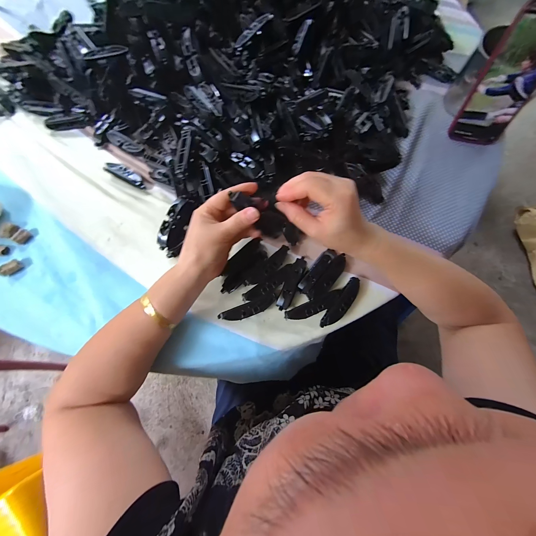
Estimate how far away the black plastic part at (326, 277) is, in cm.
32.6
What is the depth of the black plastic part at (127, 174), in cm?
39.0
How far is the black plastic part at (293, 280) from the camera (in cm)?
33.1
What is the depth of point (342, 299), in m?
0.313
